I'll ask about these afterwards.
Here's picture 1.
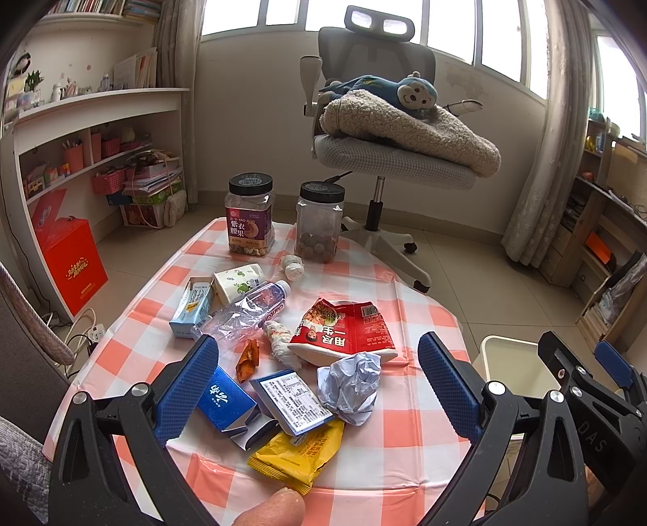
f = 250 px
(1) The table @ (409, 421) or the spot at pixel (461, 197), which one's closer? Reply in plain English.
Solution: The closer one is the table @ (409, 421).
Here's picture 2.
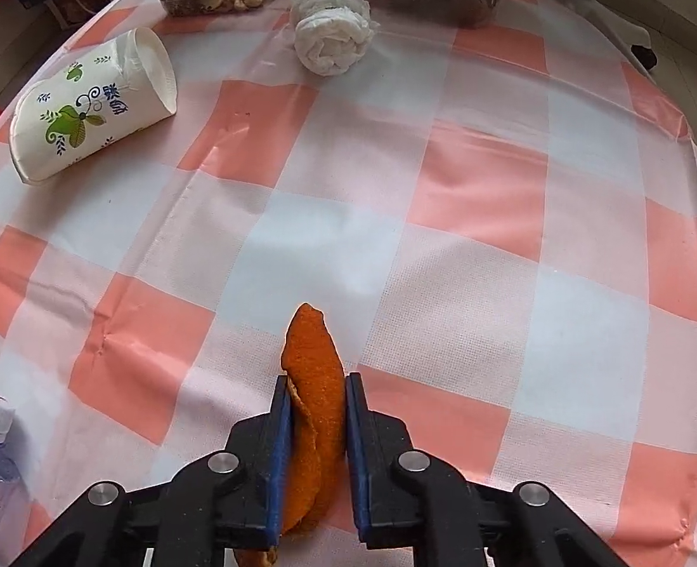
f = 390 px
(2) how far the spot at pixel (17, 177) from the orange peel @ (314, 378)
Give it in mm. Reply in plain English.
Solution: roughly 238 mm
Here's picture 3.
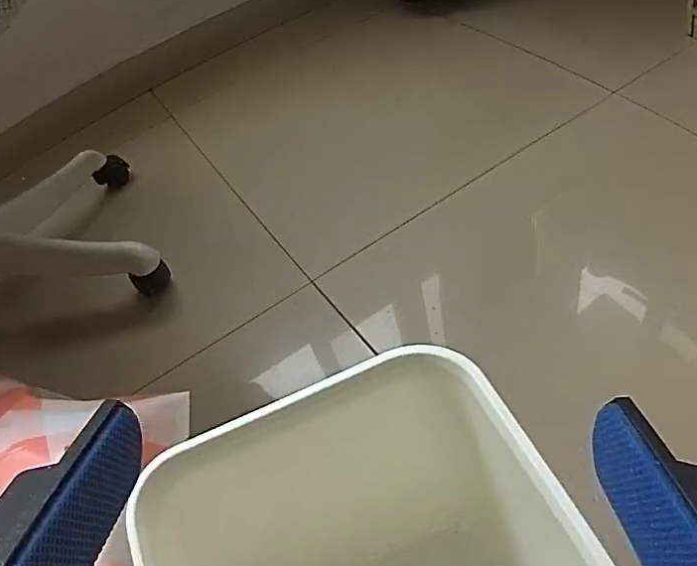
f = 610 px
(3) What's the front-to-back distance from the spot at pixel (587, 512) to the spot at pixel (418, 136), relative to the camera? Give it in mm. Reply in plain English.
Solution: Something like 426 mm.
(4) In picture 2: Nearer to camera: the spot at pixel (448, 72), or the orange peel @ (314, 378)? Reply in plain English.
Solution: The orange peel @ (314, 378).
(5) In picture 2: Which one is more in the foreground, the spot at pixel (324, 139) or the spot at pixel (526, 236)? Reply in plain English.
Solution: It looks like the spot at pixel (526, 236) is nearer.
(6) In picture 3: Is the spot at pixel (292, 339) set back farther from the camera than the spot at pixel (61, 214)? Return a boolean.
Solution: false
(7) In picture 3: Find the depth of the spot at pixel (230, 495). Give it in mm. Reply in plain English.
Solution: Close to 375 mm.
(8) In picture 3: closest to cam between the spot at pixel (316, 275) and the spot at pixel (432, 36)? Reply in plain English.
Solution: The spot at pixel (316, 275) is nearer the lens.
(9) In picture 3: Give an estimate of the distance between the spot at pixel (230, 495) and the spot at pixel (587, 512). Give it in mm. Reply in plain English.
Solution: It comes to 346 mm.
